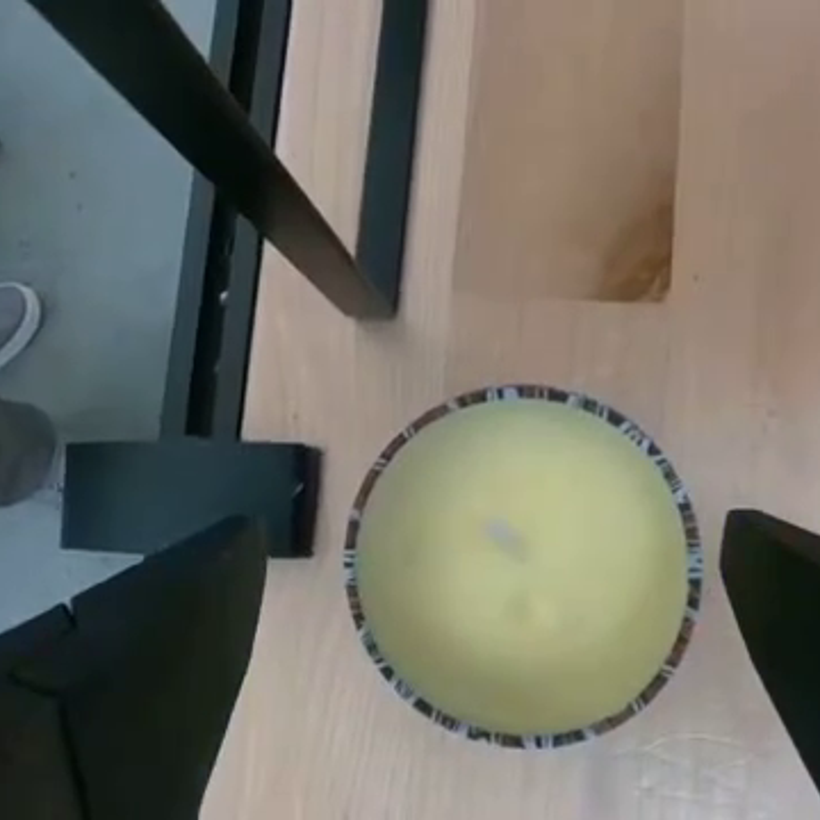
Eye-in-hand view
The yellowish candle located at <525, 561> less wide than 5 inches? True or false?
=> True.
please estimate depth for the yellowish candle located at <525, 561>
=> 12.3 centimetres.
